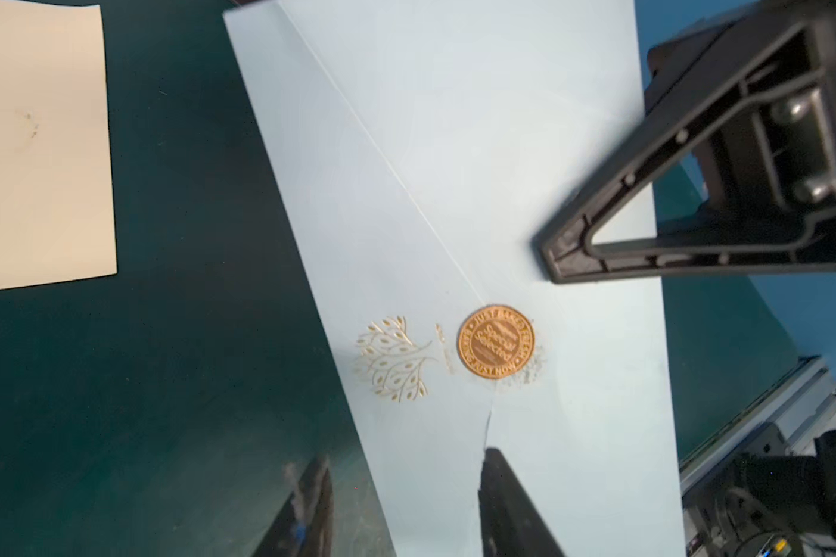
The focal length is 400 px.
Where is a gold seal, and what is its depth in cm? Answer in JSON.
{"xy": [496, 337], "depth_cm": 13.1}
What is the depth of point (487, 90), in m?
0.112
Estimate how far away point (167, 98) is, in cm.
31.4
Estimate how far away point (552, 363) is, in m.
0.133
